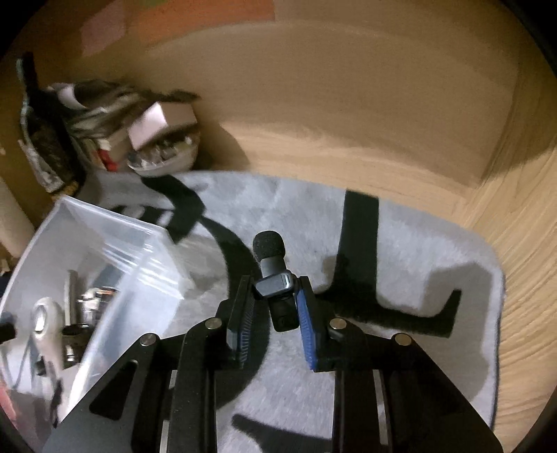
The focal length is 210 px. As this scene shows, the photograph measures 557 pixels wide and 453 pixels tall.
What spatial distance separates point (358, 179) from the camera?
283 millimetres

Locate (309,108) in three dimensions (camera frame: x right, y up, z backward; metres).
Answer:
(0.044, 0.150, -0.230)

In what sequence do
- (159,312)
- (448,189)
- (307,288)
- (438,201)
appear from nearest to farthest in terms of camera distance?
(307,288) < (159,312) < (448,189) < (438,201)

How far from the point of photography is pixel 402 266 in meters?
0.184

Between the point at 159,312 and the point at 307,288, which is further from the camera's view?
the point at 159,312

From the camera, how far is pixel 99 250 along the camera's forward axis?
0.190m

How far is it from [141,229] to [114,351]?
4.78 inches

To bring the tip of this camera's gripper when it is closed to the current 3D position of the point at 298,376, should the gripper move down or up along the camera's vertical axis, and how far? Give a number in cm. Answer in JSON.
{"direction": "down", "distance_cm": 6.9}

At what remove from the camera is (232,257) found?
0.195 meters

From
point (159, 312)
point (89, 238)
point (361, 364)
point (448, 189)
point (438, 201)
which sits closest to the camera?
point (361, 364)

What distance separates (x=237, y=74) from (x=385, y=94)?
0.180 meters

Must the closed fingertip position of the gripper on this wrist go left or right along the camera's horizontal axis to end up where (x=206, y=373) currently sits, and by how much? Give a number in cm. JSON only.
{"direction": "left", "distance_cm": 2.2}

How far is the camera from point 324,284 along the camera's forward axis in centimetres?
17.8

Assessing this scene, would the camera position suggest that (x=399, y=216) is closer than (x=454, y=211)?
Yes

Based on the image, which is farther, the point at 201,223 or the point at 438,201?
the point at 438,201

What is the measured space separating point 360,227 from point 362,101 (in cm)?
14.8

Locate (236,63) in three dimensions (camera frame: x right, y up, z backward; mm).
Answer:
(-45, 207, -203)

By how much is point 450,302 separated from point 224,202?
10.64 inches

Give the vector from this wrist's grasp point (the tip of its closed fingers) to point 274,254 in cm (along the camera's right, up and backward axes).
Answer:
(0.0, 2.2, -0.2)

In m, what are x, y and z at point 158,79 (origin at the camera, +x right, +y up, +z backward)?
(-0.175, 0.230, -0.232)

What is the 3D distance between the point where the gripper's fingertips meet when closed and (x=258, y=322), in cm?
4.7

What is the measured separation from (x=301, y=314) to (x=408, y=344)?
50mm

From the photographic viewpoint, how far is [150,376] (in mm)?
48

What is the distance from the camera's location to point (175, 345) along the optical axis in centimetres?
6.9

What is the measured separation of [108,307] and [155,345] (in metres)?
0.147

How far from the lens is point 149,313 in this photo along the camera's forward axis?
156 mm

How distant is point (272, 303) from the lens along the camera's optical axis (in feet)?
0.384
